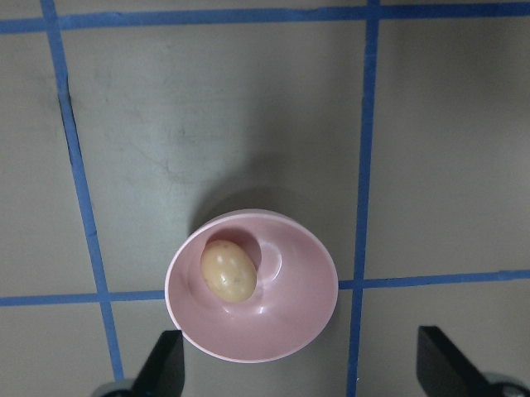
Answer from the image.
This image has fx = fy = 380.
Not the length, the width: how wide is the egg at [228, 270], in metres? 0.06 metres wide.
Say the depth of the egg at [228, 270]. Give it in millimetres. Around 319 millimetres.
